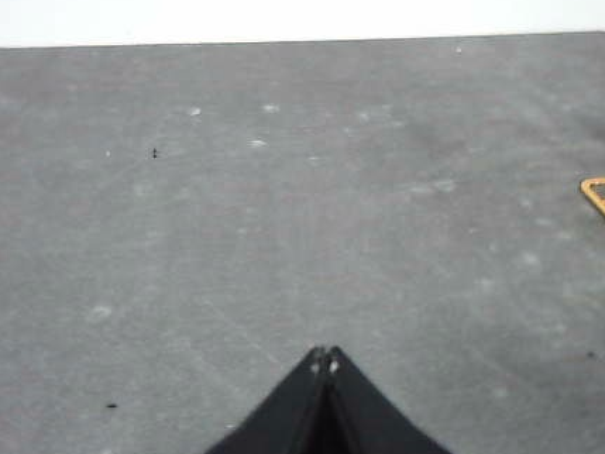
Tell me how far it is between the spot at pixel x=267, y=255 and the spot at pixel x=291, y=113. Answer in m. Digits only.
0.213

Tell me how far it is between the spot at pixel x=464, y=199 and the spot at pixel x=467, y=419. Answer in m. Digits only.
0.192

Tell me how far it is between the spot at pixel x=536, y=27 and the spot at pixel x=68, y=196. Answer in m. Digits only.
0.571

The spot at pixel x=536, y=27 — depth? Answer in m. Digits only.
0.746

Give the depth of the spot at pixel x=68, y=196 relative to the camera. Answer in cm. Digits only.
43.6

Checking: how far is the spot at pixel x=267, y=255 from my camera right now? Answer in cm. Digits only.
37.6

